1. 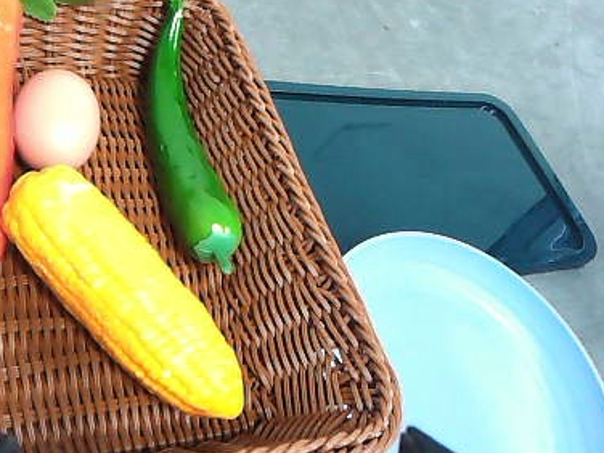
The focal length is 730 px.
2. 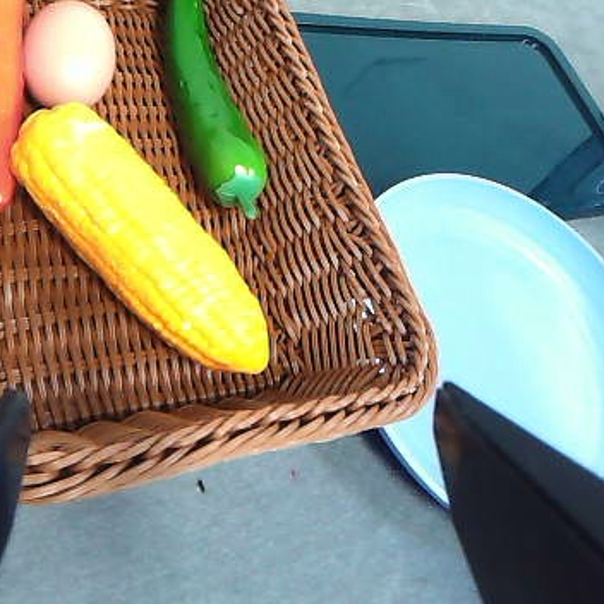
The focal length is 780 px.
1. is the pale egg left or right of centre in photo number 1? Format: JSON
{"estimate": "left"}
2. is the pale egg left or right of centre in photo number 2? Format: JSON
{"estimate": "left"}
